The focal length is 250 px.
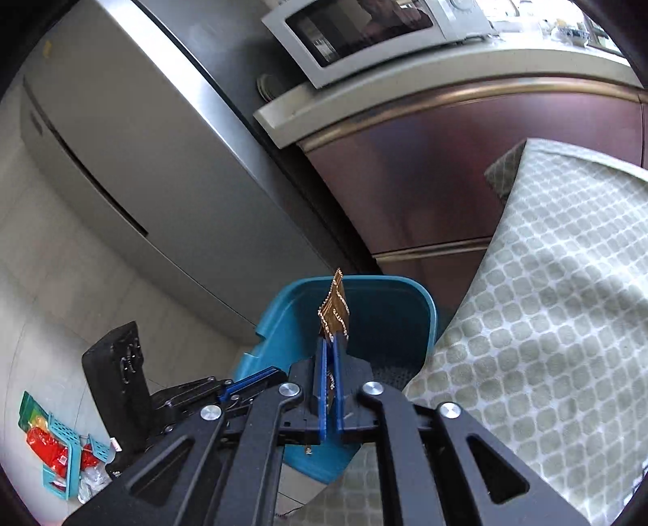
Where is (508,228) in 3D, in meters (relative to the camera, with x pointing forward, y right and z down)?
(0.128, 0.119, -0.034)

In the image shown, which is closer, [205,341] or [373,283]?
[373,283]

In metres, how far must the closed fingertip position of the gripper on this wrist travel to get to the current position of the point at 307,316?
0.188

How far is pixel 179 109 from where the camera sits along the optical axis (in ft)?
0.909

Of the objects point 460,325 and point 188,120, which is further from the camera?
point 188,120

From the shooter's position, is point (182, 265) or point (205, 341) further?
point (205, 341)

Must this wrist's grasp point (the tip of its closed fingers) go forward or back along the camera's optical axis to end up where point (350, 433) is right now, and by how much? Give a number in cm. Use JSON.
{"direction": "back", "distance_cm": 6.3}

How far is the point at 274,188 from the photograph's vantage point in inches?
16.39

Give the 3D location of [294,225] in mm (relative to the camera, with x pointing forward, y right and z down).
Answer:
(457, -58, -103)

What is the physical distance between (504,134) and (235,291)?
801 millimetres

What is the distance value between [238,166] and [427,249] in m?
0.429

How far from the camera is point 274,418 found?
0.064 meters

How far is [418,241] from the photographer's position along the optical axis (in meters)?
0.525

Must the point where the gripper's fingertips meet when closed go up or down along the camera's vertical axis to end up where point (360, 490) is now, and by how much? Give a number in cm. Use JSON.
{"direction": "down", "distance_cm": 6.5}

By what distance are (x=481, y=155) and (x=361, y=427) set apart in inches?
16.75

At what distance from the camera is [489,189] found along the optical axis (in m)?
0.353

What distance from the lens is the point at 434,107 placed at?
27.5cm

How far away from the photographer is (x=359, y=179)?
433 millimetres

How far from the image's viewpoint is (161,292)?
40.73 inches

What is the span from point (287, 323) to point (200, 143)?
32.7cm

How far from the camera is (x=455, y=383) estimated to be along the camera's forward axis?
0.099 meters

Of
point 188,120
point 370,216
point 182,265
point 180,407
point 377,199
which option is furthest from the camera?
point 182,265

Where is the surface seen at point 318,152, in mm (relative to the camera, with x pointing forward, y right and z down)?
(407, -12, -230)

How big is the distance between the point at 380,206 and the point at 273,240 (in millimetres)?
230

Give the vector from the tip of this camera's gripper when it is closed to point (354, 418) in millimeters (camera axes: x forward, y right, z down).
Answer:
(-60, 8, 7)

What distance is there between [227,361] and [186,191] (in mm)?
1125

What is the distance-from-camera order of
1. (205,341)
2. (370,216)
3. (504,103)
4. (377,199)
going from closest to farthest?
(504,103) < (377,199) < (370,216) < (205,341)
